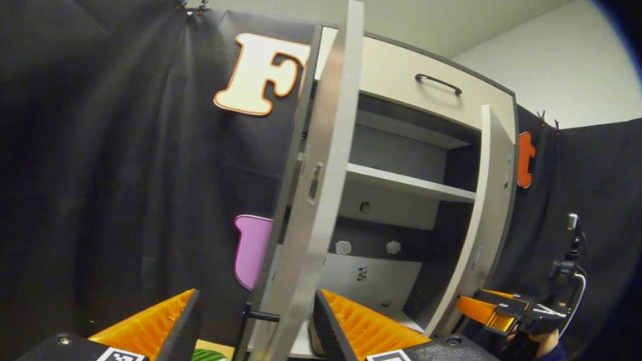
Question: From the camera's point of view, is the point at [134, 185] or the point at [50, 180] farther away?
Answer: The point at [134, 185].

Question: depth from camera for the point at [190, 151]
A rough figure will do.
Answer: 67 cm.

Question: How far from the camera would you say the point at [71, 107] is? A rough figure will do.
Answer: 30 cm.

Question: Between the point at [355, 328] and the point at [50, 180], what's the distance? A rough figure will do.
Answer: 50 cm.

Question: which one is more distant the point at [267, 20] or the point at [355, 328]
Answer: The point at [267, 20].

